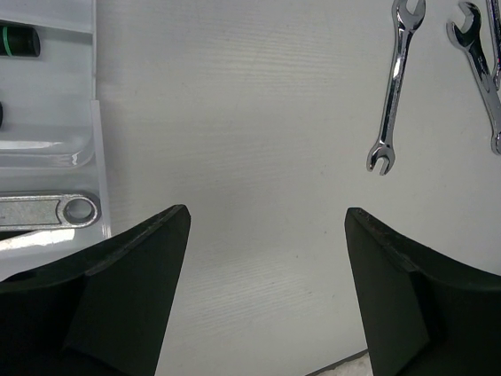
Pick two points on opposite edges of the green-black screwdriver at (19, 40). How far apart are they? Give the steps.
Actual size ≈ 1.7 cm
Endpoints: (19, 55), (21, 24)
Size in the image = √((21 − 19)² + (55 − 24)²) = 31 px
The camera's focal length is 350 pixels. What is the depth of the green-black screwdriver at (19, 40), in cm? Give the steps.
Distance from the camera = focal length × actual size / size in the image = 350 × 1.7 / 31 = 19.2 cm
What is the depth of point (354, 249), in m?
0.14
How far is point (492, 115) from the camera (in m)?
0.43
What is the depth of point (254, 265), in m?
0.34
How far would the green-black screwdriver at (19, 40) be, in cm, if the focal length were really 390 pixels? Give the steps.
Distance from the camera = focal length × actual size / size in the image = 390 × 1.7 / 31 = 21.4 cm
